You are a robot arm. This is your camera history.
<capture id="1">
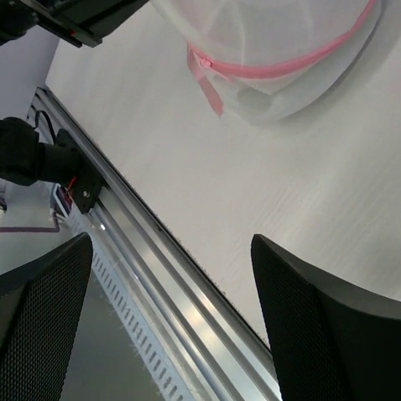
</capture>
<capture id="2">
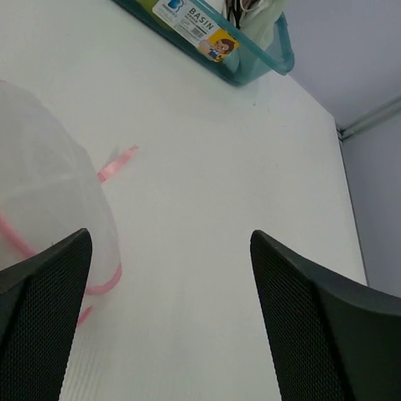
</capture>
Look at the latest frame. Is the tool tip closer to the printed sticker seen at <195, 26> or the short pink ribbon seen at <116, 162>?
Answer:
The short pink ribbon.
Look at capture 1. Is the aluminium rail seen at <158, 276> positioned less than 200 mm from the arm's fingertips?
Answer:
No.
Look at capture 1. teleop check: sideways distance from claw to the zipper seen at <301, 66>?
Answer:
Right 87 mm.
